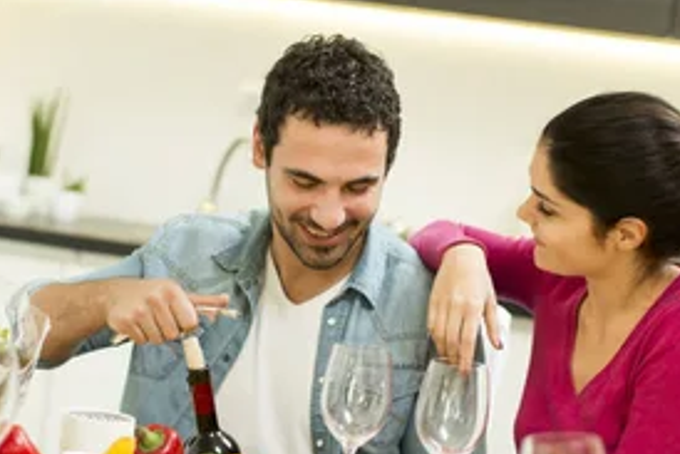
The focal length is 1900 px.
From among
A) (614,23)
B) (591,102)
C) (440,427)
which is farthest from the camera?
(614,23)

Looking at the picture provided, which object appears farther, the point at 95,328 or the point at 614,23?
the point at 614,23

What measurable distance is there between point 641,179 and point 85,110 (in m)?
3.21

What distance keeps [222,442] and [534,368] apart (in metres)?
0.52

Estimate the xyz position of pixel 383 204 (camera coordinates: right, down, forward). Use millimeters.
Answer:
(119, -61, 5209)

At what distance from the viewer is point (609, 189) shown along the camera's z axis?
2.47m

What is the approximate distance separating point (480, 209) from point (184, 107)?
0.90 metres

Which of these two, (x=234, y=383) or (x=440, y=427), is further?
(x=234, y=383)

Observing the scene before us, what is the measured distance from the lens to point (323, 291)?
9.11ft

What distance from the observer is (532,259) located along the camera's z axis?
2.76 meters

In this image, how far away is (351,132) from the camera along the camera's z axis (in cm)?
265

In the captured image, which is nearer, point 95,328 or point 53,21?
point 95,328

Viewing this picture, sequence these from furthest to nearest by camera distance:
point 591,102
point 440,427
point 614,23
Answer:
point 614,23 > point 591,102 > point 440,427

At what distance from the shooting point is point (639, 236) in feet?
8.13

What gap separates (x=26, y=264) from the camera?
4.75 metres

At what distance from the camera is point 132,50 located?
17.8ft

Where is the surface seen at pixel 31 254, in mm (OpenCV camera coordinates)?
(-772, 69, 4747)

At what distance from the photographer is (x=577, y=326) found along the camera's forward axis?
260cm

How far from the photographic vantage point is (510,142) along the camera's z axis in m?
5.17

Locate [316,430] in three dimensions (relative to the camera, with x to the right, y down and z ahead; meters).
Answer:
(-0.03, 0.29, 2.70)

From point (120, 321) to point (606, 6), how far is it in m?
2.69

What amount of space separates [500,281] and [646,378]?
45cm

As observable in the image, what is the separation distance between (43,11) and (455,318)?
3.30 metres
